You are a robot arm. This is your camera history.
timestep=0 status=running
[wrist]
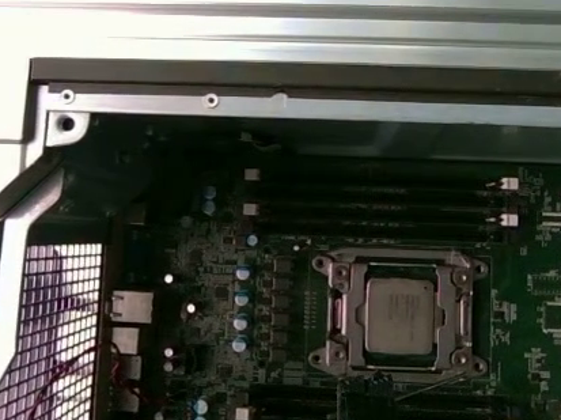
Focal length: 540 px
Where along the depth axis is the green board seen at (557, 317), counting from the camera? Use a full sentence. The estimated depth of the green board seen at (557, 317) from the camera is 30.5 centimetres.
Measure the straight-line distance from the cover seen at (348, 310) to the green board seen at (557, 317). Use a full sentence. The straight-line distance between the cover seen at (348, 310) and the green board seen at (557, 317) is 12.2 centimetres.
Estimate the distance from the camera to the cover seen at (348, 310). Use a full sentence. The camera sees the cover seen at (348, 310) at a depth of 31.1 centimetres.
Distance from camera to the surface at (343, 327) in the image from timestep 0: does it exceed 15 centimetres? Yes
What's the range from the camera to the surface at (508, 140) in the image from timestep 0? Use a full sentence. The surface at (508, 140) in the image from timestep 0 has a depth from the camera of 26.0 centimetres.
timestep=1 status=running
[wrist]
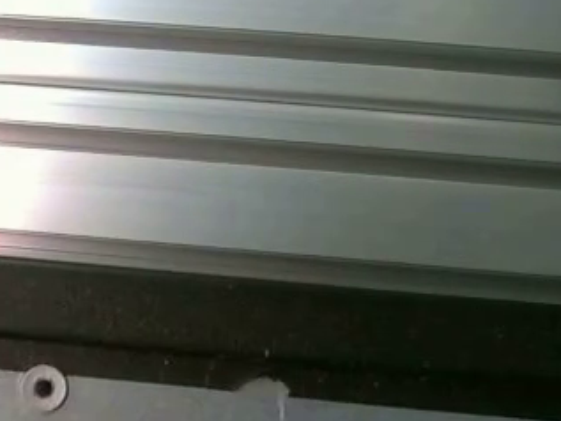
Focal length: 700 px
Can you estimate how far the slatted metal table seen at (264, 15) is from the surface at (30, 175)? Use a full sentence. The estimated distance from the slatted metal table seen at (264, 15) to the surface at (30, 175) is 10.4 centimetres.
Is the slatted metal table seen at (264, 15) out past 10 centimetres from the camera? Yes
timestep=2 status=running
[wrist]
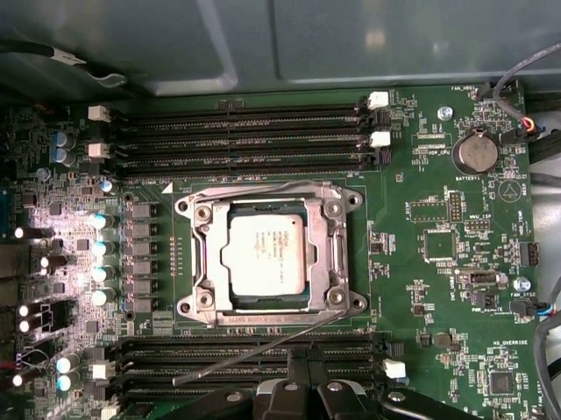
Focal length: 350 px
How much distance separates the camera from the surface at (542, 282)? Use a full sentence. The camera sees the surface at (542, 282) at a depth of 19.4 centimetres.
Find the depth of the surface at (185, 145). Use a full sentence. The surface at (185, 145) lies at roughly 19.5 centimetres from the camera.
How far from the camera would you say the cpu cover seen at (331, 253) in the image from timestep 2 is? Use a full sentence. The cpu cover seen at (331, 253) in the image from timestep 2 sits 18.3 centimetres from the camera.
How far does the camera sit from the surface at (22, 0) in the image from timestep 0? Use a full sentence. Relative to the camera, the surface at (22, 0) in the image from timestep 0 sits at a depth of 38.0 centimetres.
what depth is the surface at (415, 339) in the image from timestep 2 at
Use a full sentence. The estimated depth of the surface at (415, 339) in the image from timestep 2 from the camera is 18.5 centimetres.
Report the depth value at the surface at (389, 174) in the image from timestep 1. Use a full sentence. The camera sees the surface at (389, 174) in the image from timestep 1 at a depth of 25.4 centimetres.
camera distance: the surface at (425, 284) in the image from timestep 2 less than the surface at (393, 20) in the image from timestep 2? No
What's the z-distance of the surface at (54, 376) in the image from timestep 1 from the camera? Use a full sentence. The range from the camera to the surface at (54, 376) in the image from timestep 1 is 7.2 centimetres.
